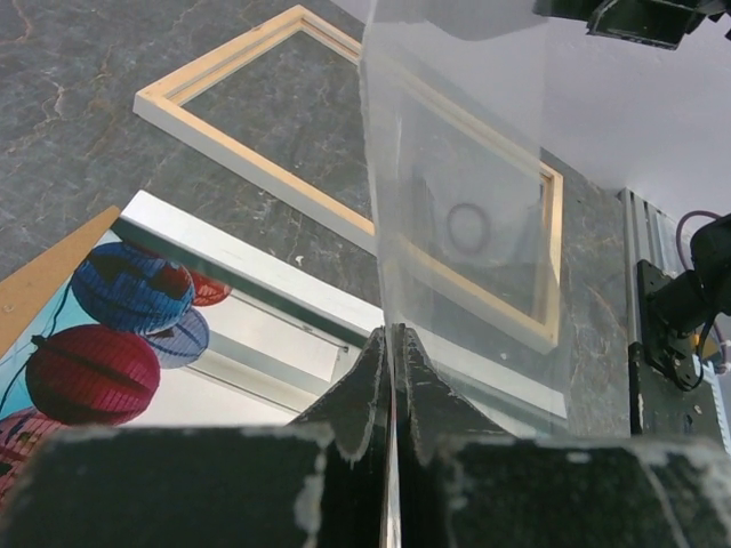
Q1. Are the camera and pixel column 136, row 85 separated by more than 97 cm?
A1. No

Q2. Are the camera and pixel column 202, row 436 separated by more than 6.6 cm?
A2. No

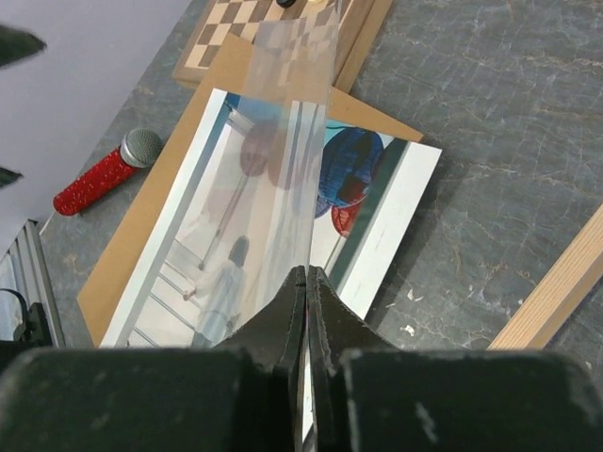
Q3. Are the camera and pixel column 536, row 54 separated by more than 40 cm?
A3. No

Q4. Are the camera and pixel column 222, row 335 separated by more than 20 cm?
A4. Yes

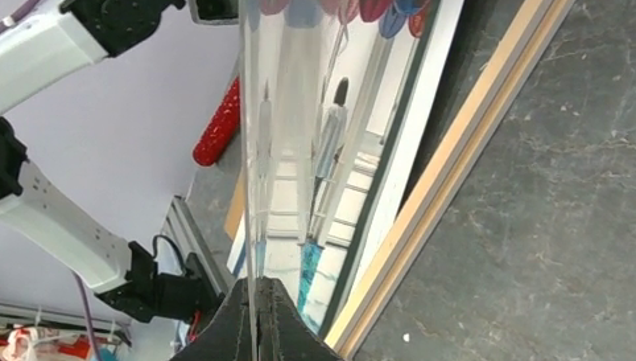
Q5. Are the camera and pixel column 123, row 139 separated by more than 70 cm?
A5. Yes

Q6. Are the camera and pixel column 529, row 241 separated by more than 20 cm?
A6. Yes

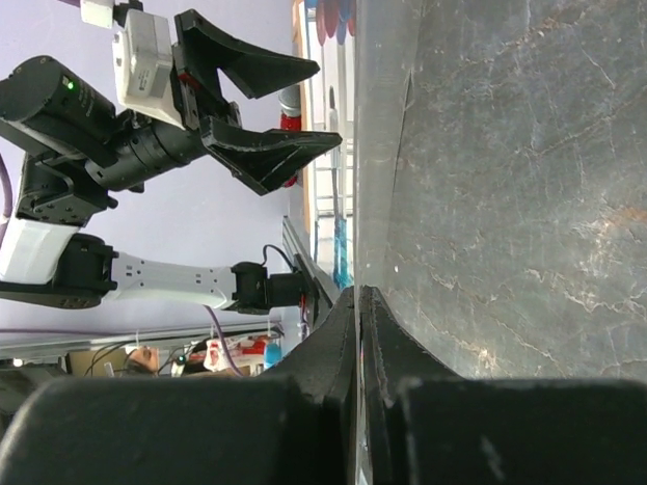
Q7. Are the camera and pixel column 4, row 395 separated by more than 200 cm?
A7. No

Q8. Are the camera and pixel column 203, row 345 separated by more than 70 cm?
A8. Yes

